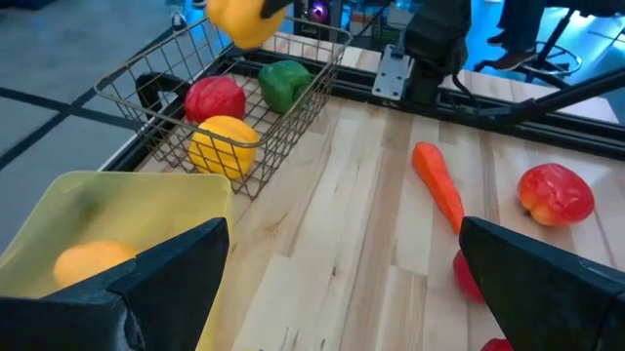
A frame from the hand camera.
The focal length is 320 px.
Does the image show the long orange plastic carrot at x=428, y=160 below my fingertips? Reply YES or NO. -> NO
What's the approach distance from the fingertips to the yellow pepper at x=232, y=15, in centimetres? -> approximately 24.3 centimetres
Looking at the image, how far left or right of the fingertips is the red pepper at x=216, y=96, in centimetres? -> left 15.1 centimetres
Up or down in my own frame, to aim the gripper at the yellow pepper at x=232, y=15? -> up
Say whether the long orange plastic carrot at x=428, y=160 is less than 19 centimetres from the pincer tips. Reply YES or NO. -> NO
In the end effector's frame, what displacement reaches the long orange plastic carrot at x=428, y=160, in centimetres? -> right 14.3 centimetres, down 6.9 centimetres, forward 32.1 centimetres
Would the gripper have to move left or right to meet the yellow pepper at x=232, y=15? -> left
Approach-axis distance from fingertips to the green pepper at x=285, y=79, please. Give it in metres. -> approximately 0.407 metres
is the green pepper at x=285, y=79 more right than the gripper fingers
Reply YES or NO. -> NO
